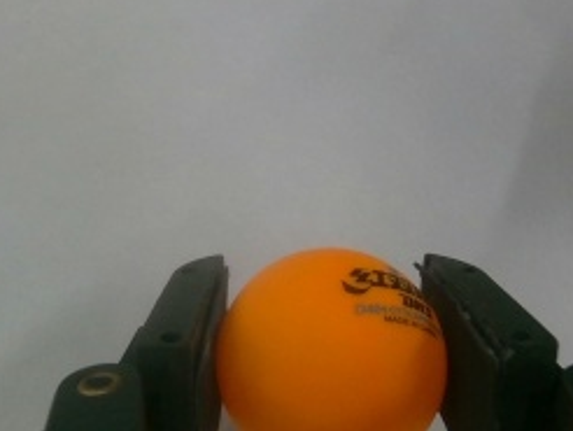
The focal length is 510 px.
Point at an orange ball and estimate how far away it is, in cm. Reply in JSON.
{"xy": [331, 350], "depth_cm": 6.8}
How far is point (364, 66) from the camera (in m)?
0.193
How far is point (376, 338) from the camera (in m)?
0.068
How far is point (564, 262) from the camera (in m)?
0.170
